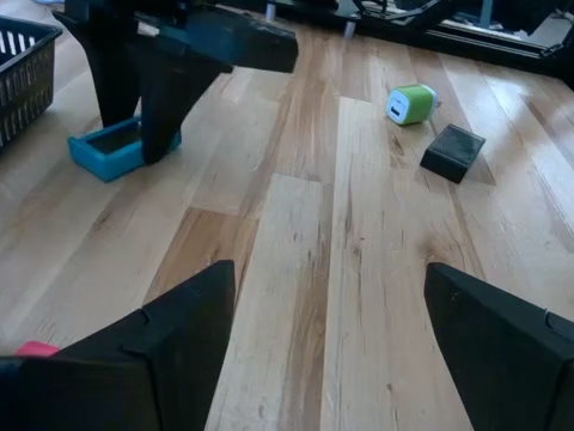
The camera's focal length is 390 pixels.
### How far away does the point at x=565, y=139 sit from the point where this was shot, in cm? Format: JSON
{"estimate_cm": 39.1}

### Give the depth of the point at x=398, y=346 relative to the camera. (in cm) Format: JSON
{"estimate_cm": 18.7}

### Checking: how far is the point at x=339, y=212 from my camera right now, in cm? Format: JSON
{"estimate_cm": 25.4}

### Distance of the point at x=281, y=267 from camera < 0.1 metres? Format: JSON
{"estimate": false}

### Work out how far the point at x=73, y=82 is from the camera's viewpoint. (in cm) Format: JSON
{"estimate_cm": 32.3}

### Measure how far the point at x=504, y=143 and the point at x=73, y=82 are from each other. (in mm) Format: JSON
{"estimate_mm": 388}

